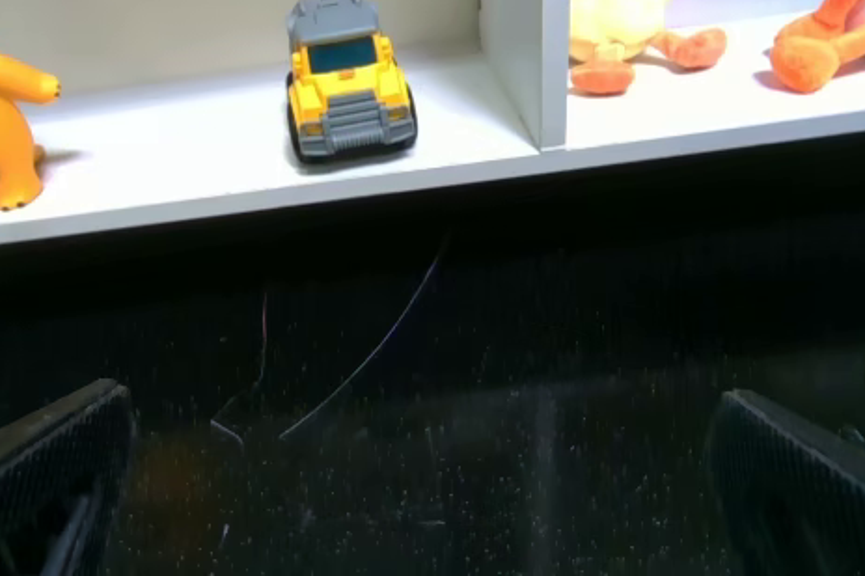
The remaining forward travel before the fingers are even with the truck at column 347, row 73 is 22.1 cm.
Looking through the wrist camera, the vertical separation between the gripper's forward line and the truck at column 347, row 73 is 1.8 cm up.
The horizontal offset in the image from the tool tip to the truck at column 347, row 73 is 3.2 cm left.
